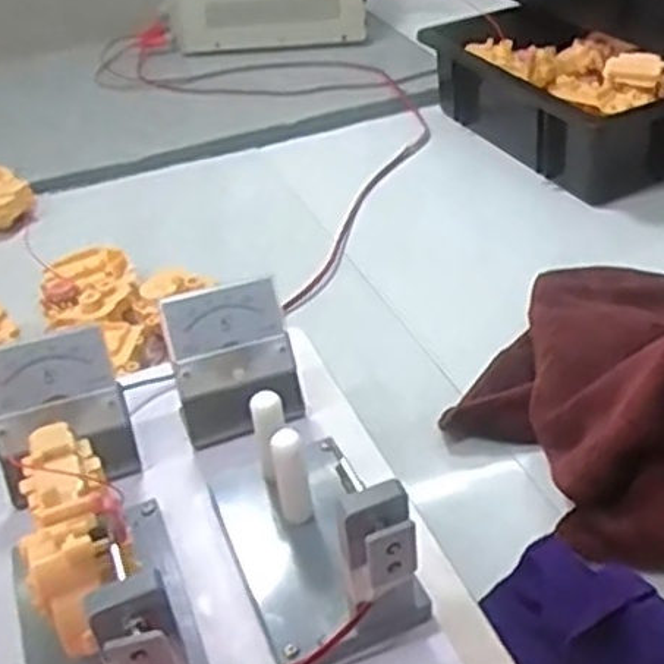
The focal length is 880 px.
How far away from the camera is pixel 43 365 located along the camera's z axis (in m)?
0.458

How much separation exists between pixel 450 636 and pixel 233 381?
17.7 centimetres

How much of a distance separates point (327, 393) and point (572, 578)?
6.81 inches

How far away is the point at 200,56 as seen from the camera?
107.8 centimetres

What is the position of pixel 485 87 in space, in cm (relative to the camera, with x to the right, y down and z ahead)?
(15.9, -25.3, 89.5)

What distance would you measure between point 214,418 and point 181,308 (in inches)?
2.46

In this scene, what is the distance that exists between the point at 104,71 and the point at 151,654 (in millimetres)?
897

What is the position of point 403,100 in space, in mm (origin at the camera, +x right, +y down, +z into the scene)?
(80, -259, 975)

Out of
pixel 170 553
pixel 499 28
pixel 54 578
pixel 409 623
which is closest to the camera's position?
pixel 54 578

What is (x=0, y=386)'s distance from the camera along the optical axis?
0.457m

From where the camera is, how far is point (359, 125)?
0.925 metres

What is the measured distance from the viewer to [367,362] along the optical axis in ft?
2.104

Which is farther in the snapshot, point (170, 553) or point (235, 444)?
point (235, 444)

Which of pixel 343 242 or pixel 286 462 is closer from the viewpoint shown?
pixel 286 462

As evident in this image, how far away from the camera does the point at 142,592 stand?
0.320 m

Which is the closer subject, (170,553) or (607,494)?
(170,553)

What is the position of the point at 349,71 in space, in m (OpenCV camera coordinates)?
(0.022, -0.317, 1.065)

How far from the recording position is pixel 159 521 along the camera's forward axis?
0.445 meters

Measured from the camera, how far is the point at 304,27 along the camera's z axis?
110.7 cm

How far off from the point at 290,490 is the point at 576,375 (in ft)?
0.730

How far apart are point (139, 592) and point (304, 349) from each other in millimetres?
231

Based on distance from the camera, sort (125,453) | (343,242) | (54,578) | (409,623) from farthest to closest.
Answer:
(343,242) > (125,453) > (409,623) > (54,578)

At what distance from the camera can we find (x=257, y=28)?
1101 mm
